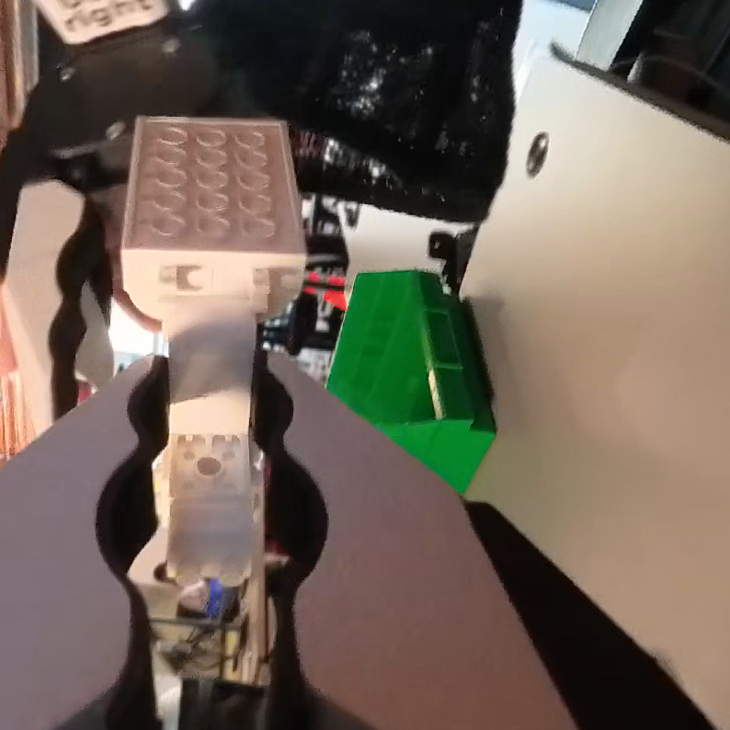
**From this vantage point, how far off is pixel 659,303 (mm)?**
448 millimeters

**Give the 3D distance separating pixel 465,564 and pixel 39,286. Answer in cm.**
18 centimeters

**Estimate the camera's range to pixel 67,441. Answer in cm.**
10 centimeters

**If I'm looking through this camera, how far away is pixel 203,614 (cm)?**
309 centimeters

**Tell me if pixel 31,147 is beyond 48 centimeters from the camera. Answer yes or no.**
no

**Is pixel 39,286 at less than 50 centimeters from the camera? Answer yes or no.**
yes

